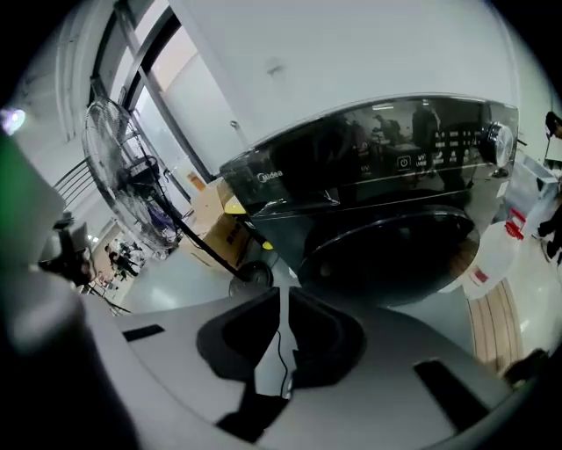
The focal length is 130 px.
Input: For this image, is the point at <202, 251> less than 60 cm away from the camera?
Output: No
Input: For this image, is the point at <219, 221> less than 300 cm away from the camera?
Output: Yes
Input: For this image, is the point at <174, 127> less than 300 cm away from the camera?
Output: Yes
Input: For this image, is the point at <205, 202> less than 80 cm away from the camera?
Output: No
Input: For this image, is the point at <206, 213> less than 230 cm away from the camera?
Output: Yes
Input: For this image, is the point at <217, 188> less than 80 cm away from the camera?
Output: No
